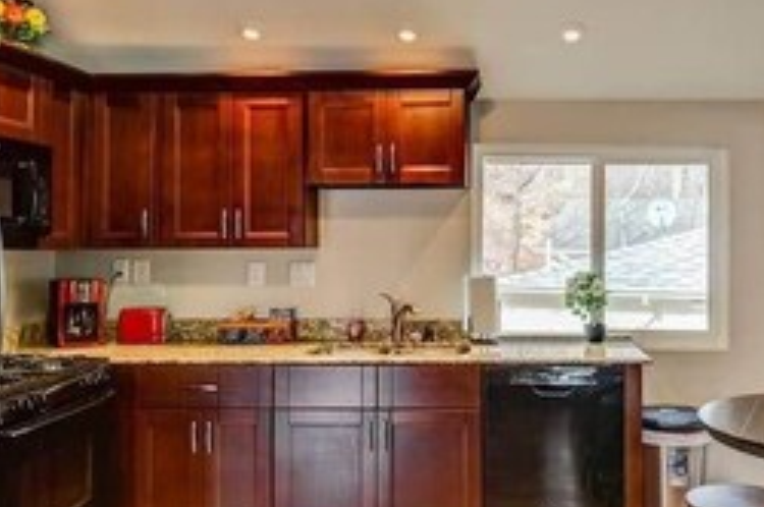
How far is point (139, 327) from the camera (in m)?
4.340
